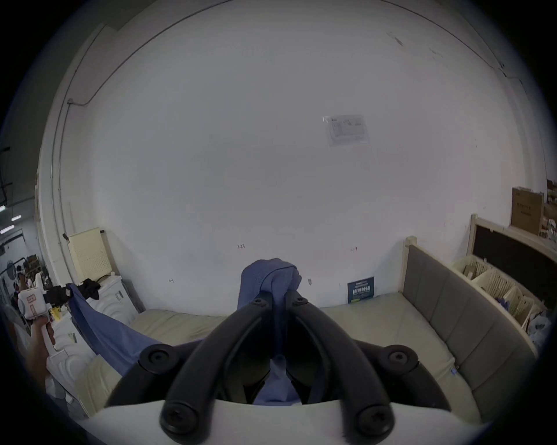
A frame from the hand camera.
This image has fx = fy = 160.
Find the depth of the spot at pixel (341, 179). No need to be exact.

Around 0.77 metres.

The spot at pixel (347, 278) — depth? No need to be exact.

Around 0.88 metres.

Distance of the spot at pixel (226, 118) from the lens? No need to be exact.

Around 0.74 metres.

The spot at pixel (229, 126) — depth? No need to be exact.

Around 0.75 metres.

